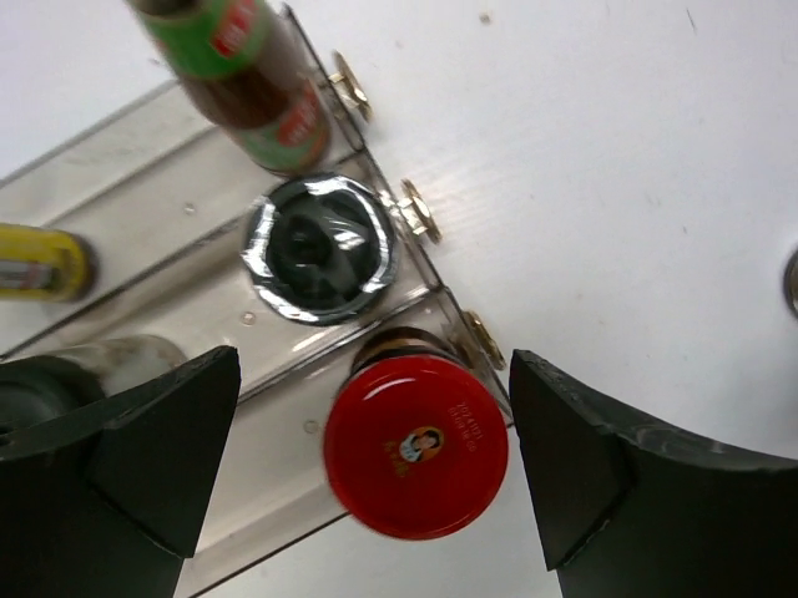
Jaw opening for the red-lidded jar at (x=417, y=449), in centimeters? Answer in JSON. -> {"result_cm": 6.5}
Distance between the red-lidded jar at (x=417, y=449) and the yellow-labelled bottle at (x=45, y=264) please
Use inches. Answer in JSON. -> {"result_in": 8.9}
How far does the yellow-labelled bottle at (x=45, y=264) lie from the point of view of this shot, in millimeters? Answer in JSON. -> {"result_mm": 261}
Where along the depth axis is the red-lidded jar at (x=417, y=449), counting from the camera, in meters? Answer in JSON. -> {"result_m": 0.173}
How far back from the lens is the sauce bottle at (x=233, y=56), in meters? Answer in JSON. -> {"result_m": 0.168}
